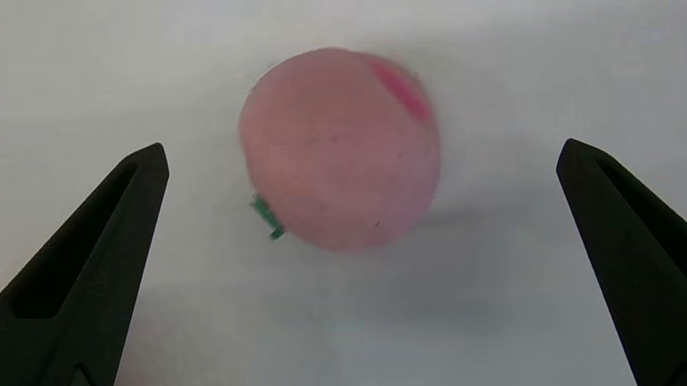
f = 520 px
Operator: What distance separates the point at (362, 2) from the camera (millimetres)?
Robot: Around 223 mm.
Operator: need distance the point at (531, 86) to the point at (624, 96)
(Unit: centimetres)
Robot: About 3.9 cm apart.
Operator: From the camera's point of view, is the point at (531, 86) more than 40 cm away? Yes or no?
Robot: no
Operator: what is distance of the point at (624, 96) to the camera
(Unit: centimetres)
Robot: I'd estimate 22.5 cm.
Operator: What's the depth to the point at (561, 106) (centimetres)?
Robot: Around 22.7 cm.
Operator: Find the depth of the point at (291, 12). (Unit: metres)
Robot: Looks like 0.225 m.
